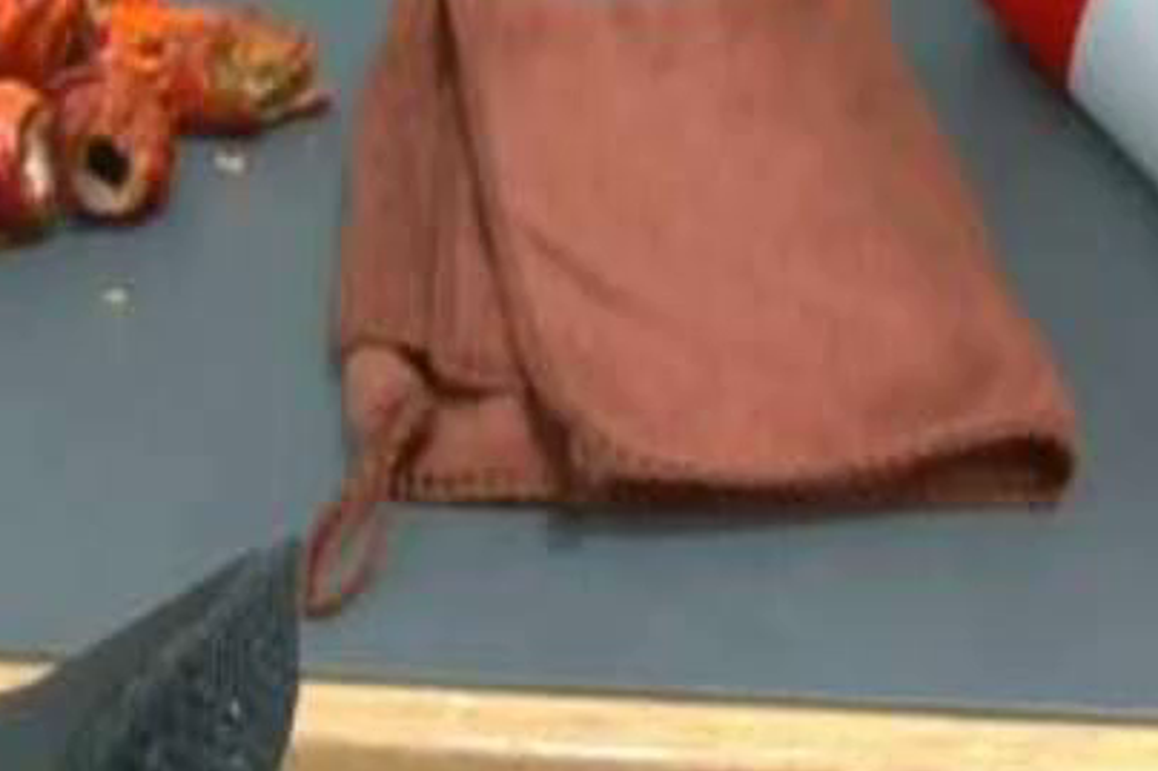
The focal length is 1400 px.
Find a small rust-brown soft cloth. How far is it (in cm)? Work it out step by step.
Pixel: (663, 233)
Opposite edges: (339, 302), (974, 204)
Size in the image = √((974 − 339)² + (302 − 204)²) = 643 px
True size ≈ 15.3 cm
Depth = focal length × true size ÷ size in the image = 1400 × 15.3 ÷ 643 = 33.3 cm
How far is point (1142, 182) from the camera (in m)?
0.39
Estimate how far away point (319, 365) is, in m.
0.31
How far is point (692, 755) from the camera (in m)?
0.23
